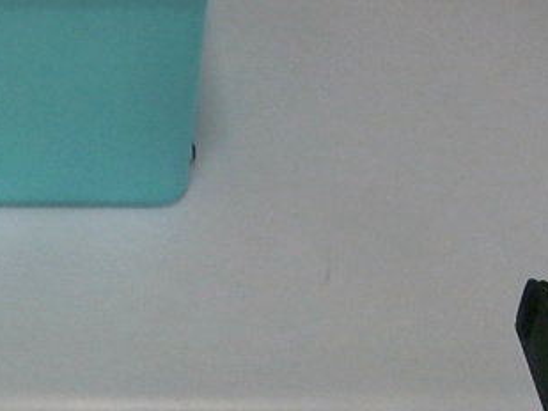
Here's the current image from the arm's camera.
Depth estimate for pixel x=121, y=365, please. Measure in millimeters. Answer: around 259mm
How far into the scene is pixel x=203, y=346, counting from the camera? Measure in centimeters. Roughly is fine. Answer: around 27cm
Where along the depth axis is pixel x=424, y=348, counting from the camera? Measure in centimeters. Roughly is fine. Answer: around 29cm
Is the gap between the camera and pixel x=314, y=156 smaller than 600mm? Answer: yep
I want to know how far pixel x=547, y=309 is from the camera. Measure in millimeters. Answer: around 103mm
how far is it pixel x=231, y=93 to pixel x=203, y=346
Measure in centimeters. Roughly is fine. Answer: around 20cm
